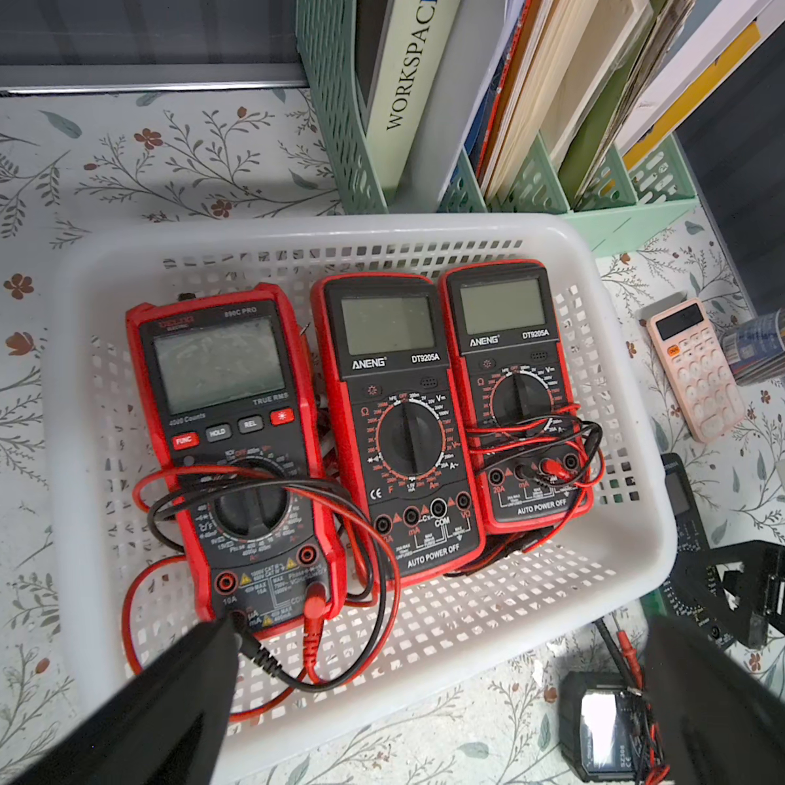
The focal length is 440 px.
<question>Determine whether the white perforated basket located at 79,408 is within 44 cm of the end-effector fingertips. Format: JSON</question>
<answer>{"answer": true}</answer>
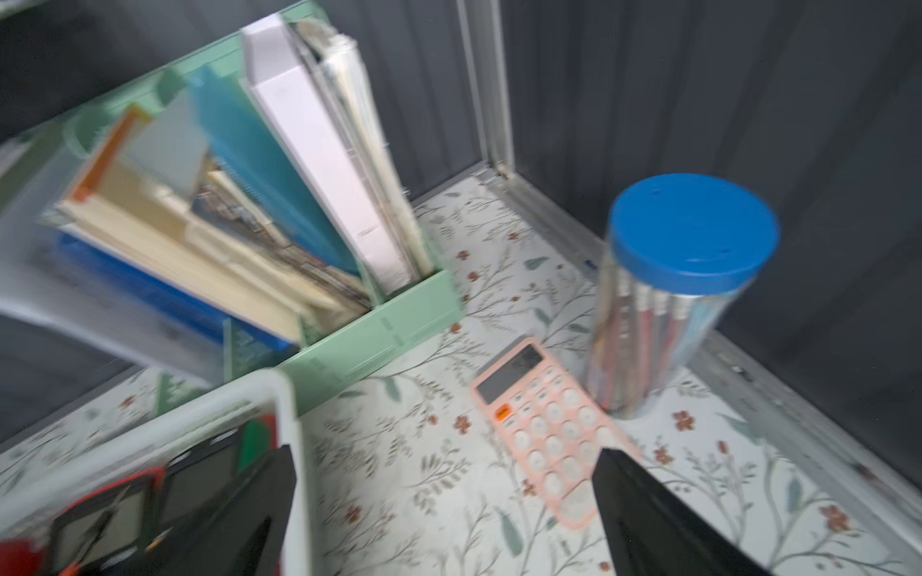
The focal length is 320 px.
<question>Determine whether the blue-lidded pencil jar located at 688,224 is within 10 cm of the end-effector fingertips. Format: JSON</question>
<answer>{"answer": false}</answer>
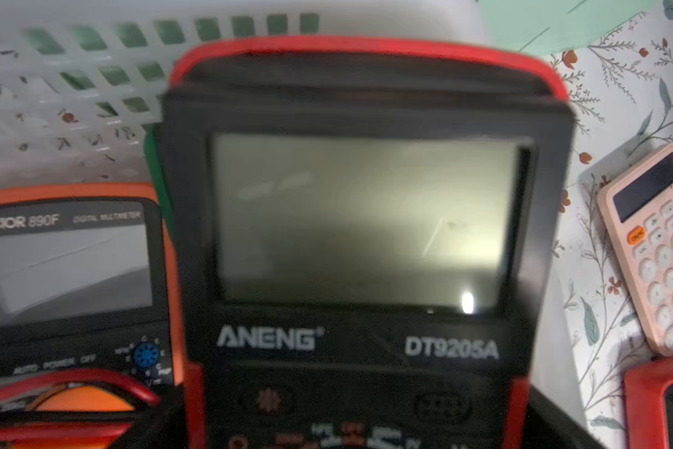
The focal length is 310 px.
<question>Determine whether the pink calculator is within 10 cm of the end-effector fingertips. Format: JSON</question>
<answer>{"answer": false}</answer>
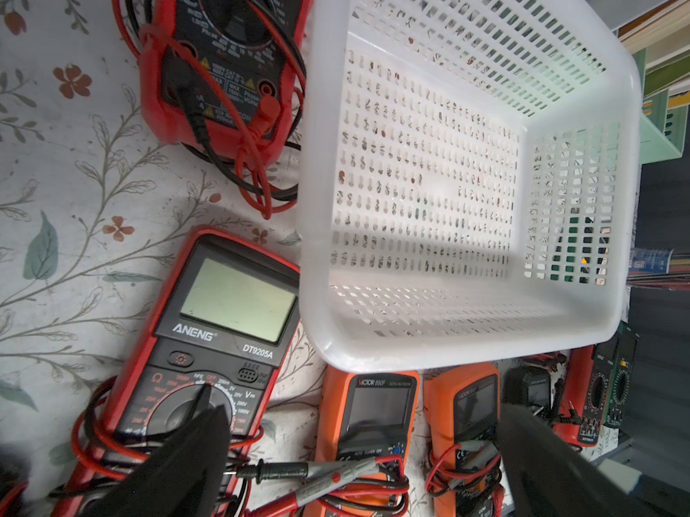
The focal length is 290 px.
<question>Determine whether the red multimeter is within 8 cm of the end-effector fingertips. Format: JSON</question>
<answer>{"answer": false}</answer>
